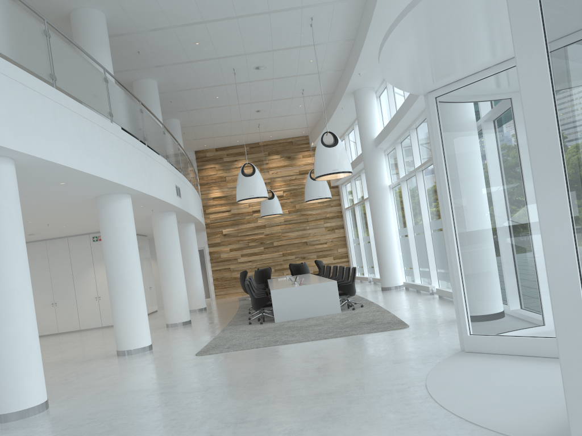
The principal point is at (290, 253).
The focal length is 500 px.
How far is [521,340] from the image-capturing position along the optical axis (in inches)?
214

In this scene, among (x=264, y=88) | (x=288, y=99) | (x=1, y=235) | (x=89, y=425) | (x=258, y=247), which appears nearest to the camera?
(x=89, y=425)

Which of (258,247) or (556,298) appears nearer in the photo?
(556,298)

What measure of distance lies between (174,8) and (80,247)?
8.88 meters

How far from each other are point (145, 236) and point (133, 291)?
11057 millimetres

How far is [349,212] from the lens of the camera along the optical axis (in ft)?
73.1

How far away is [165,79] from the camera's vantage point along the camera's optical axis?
13732 millimetres

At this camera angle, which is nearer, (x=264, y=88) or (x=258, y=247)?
(x=264, y=88)

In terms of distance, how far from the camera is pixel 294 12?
11.0 m

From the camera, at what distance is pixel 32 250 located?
53.1ft

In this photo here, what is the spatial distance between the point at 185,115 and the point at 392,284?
895 cm

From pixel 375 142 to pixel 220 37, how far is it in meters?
5.68

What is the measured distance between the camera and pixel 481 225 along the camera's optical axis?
5698 millimetres

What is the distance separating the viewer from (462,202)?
5.84 meters

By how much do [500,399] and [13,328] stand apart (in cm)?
525

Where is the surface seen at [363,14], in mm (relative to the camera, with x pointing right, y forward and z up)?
(1648, 11462, 5428)

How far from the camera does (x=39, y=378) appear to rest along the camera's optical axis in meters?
6.07

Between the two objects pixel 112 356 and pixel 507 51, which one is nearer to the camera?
pixel 507 51

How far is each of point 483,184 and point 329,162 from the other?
18.9 feet

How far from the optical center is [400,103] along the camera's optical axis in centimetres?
1393

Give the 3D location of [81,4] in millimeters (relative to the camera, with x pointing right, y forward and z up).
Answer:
(-3949, 9504, 4694)

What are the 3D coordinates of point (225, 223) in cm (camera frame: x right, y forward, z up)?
(-292, 2244, 131)

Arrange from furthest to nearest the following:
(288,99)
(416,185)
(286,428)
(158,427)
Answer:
(288,99)
(416,185)
(158,427)
(286,428)
